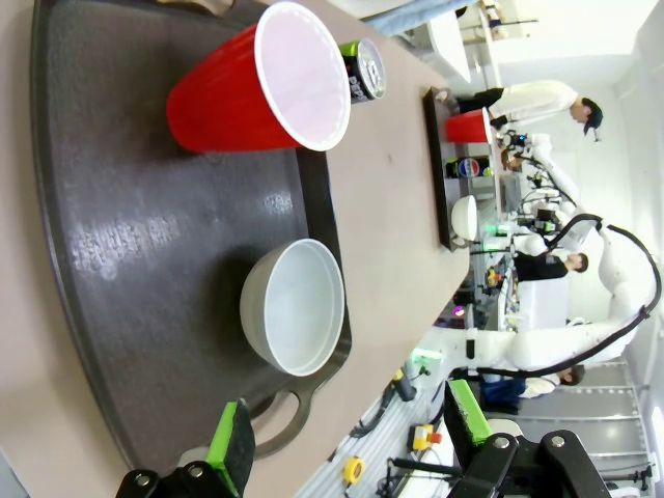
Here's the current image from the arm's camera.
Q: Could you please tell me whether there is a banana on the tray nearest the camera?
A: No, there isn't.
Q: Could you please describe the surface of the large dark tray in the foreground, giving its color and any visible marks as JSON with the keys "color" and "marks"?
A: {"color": "dark gray", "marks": "light scuffs or scratches"}
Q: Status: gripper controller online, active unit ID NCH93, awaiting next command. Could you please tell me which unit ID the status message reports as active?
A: The active unit ID is NCH93.
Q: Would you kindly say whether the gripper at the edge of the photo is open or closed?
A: It is open.
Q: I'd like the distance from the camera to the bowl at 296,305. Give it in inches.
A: I'd estimate 14.0 inches.
